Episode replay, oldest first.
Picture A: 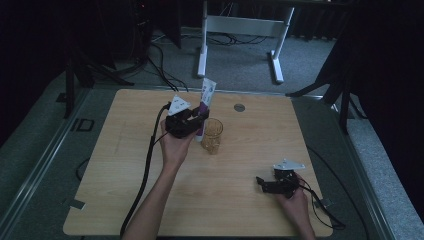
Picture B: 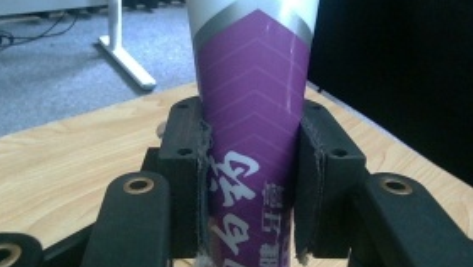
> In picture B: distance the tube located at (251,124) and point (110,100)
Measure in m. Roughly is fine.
1.5 m
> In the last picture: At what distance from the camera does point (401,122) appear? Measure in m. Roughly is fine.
1.3 m
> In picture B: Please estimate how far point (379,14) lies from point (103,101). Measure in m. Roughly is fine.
1.1 m
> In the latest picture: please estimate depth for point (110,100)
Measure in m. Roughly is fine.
1.4 m
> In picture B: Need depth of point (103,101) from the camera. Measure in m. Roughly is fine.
1.4 m
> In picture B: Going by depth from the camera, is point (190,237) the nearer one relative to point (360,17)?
yep
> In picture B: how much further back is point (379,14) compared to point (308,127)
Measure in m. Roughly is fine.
1.2 m
